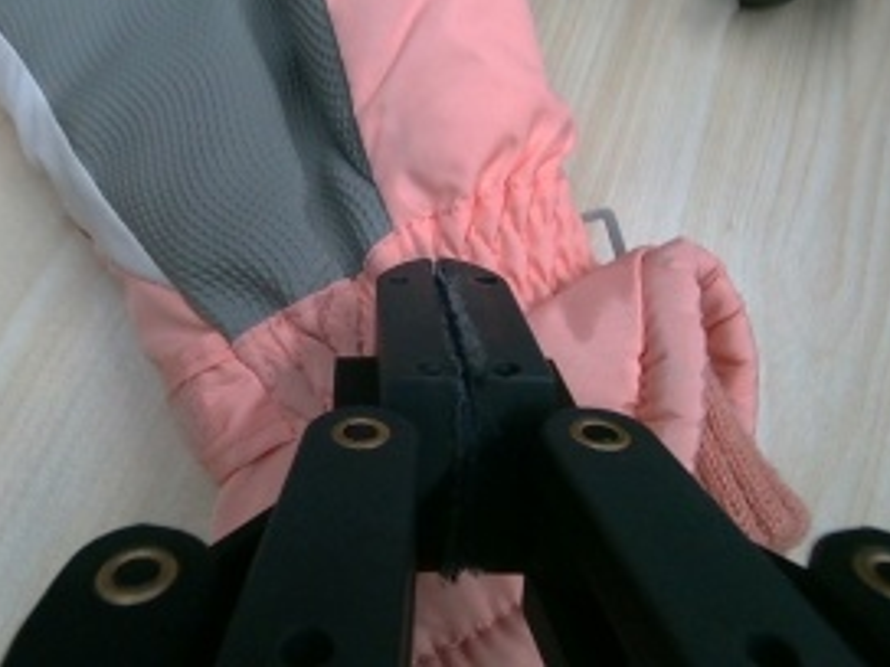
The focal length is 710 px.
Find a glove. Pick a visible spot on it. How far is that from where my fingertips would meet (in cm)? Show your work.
Where the fingertips would meet: at (433, 322), depth ≈ 11.4 cm
Glove: at (253, 44), depth ≈ 13.8 cm
Forward = object depth - fingertip depth = 13.8 - 11.4 = 2.4 cm
Right of the fingertips ≈ -3.3 cm
Down from the fingertips ≈ -5.2 cm
Straight-line distance = sqrt(forward^2 + right^2 + down^2) = sqrt(2.4^2 + (-3.3)^2 + (-5.2)^2) = 6.6 cm
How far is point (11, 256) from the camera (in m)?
0.15
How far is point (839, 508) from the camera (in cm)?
14.7
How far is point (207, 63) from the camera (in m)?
0.13
